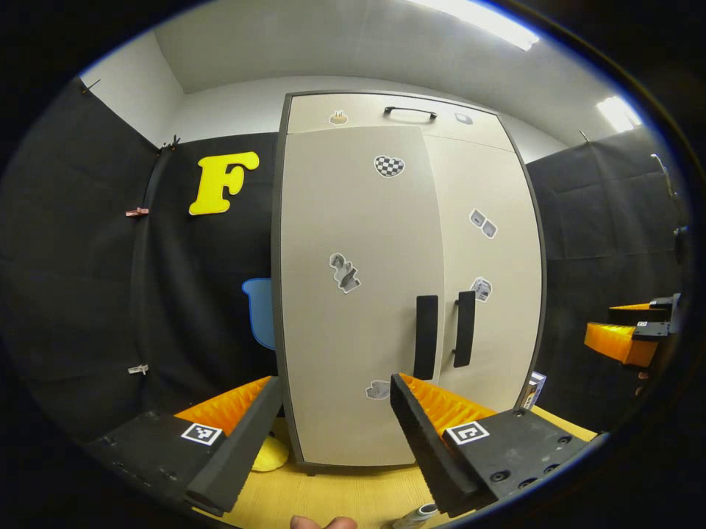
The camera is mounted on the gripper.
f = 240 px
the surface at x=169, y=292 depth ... 28.9in
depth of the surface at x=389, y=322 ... 14.4in
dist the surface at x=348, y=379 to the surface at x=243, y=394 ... 11.6in
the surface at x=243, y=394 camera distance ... 4.1in
